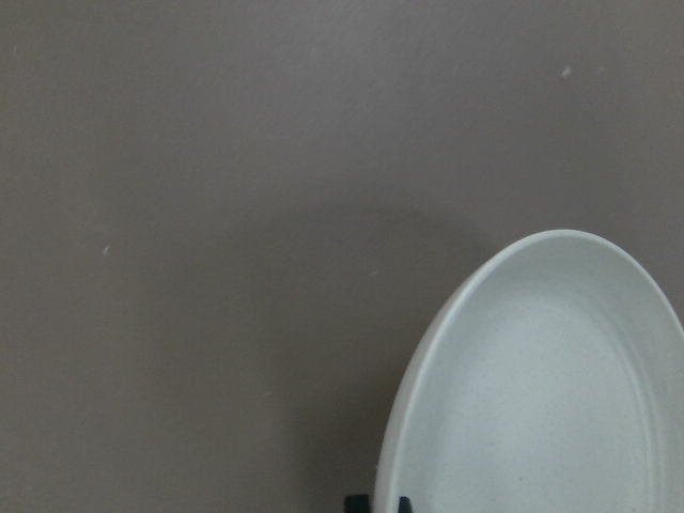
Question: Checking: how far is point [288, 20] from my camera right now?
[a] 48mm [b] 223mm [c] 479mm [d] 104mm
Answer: [b]

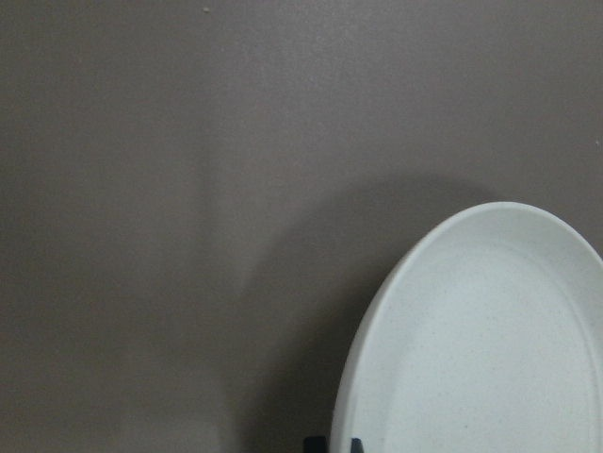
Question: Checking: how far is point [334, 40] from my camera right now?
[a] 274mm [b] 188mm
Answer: [b]

